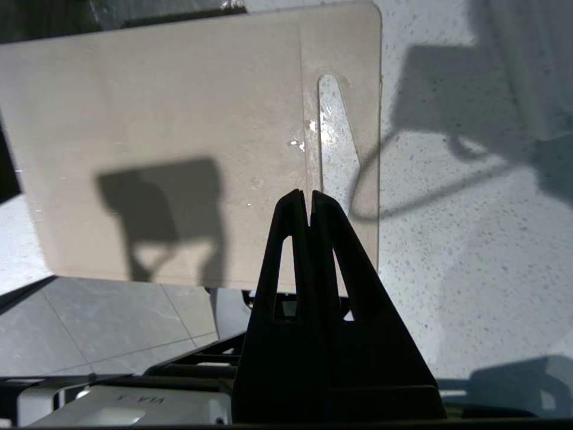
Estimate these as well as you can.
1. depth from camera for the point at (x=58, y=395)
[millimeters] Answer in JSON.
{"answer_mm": 472}
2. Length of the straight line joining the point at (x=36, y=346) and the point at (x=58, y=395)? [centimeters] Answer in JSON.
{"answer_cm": 186.6}
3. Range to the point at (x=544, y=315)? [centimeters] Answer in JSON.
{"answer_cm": 34.2}
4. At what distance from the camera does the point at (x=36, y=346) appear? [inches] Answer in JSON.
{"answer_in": 77.0}
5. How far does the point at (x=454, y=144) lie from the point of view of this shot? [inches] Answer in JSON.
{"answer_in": 12.4}
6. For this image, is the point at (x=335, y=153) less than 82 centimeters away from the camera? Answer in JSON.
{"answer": true}
